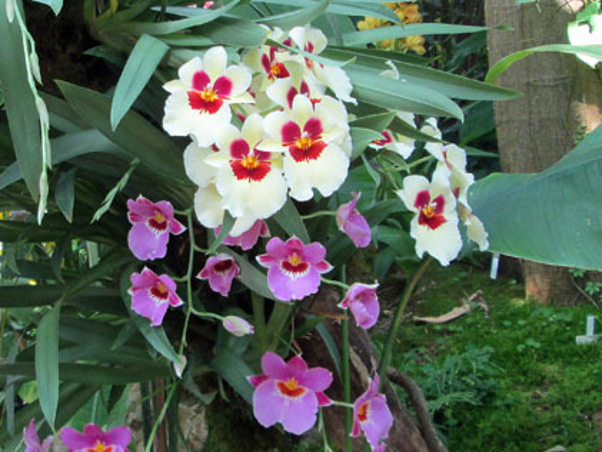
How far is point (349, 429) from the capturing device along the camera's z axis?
1.16 metres

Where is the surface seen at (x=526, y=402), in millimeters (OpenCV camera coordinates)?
(471, 375, 2163)

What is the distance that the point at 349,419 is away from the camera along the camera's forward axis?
3.84 feet

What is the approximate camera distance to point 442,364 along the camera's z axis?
229 centimetres

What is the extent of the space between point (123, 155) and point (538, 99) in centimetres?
154

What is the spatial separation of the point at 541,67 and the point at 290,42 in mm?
1491

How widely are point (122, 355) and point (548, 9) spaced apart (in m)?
1.59

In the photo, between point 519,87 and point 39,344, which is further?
point 519,87

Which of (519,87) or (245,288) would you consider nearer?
(245,288)

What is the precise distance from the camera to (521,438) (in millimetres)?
2072

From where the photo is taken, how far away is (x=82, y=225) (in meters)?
1.06

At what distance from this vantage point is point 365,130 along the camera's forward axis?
962 millimetres

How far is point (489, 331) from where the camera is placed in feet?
8.14

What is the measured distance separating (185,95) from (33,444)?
0.44 m

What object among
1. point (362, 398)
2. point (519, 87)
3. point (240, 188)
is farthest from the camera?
point (519, 87)

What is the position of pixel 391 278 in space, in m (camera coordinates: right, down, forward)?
(0.26, 0.15, 2.90)

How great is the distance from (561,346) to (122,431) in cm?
157

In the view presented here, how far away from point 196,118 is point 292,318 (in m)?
0.37

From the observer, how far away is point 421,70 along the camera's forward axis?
1.08 m

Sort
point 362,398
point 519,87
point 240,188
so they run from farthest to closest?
point 519,87, point 362,398, point 240,188

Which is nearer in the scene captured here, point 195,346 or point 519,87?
point 195,346

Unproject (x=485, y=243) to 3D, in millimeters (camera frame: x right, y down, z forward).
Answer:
(201, 19, 1119)

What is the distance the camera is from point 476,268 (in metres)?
2.94
